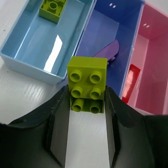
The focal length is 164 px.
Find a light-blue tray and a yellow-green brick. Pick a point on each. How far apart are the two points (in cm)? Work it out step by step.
Light-blue tray: pixel (27, 48), depth ≈ 24.4 cm
Yellow-green brick: pixel (86, 79), depth ≈ 13.3 cm
Difference across the image ≈ 10.3 cm
Depth difference = 24.4 - 13.3 = 11.1 cm
Distance = √(difference across the image² + depth difference²) = √(10.3² + 11.1²) = 15.1 cm
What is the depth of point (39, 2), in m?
0.248
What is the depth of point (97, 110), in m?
0.145
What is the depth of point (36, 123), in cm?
6.8
